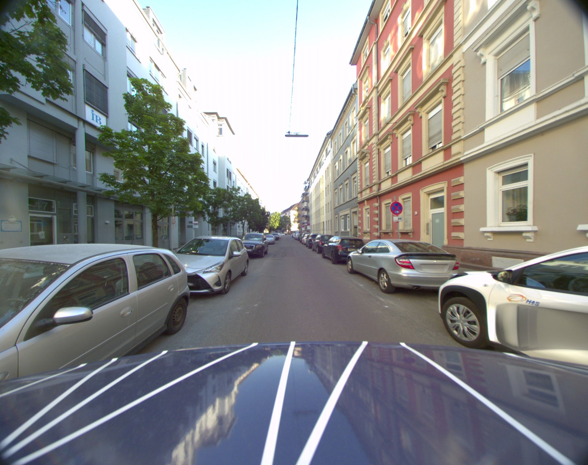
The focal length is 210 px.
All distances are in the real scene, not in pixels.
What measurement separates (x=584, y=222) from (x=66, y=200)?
17.8 meters

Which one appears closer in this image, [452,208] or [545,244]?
[545,244]

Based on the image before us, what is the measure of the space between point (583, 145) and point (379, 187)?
34.9 ft

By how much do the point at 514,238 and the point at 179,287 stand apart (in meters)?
8.96

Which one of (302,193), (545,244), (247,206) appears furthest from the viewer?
(302,193)

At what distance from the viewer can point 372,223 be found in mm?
16351

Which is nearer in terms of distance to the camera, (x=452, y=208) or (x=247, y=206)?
(x=452, y=208)

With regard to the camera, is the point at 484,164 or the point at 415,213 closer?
the point at 484,164

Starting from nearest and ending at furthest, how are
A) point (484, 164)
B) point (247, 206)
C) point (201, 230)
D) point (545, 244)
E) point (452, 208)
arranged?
point (545, 244)
point (484, 164)
point (452, 208)
point (201, 230)
point (247, 206)

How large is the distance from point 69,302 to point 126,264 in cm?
80

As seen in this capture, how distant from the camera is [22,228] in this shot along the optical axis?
802 cm

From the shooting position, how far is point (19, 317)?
1.61m

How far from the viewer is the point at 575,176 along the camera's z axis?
5.00 meters

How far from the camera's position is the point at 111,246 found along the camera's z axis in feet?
39.4

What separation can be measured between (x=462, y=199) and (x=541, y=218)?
103 inches

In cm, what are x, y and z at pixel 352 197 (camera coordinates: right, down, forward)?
(594, -350, 2161)

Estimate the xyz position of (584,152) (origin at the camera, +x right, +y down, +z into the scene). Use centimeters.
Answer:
(658, -181, 486)

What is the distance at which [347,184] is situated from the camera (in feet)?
77.4

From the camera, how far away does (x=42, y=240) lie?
881 centimetres

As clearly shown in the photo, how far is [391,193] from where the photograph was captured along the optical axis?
13.8 metres

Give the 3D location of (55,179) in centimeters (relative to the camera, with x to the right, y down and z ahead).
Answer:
(-1042, -232, 935)

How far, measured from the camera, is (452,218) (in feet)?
28.4

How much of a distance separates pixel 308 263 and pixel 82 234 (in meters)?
10.6
